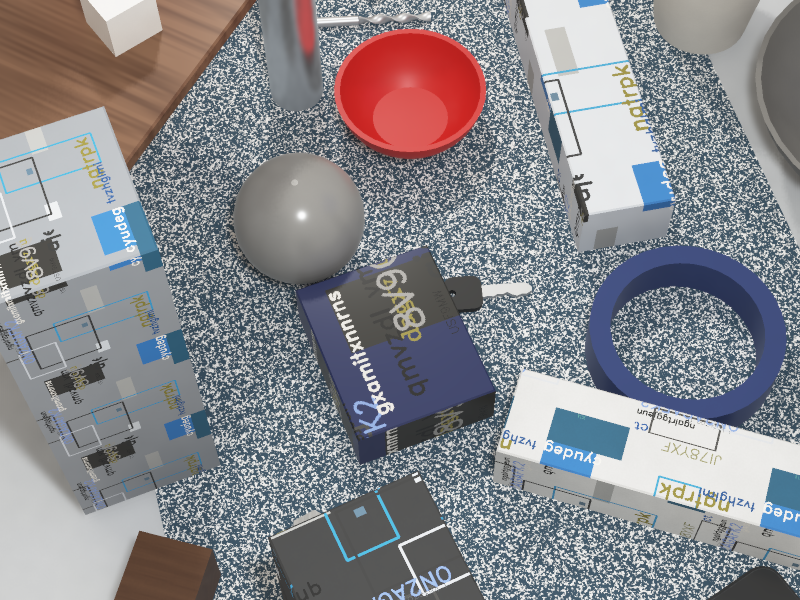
Prompt: Roughly how far is the box at (395, 354) from the ball at (299, 218) in the actual scene?
Response: 3 inches

Prompt: is the ball at (299, 218) further away than 10 inches from cam
Response: yes

Prompt: If I'm looking through this camera, how far away is the spot at pixel (614, 151)?
Response: 31 inches

Prompt: From where this photo was taken, how far away is the box at (395, 354)?
Response: 30 inches

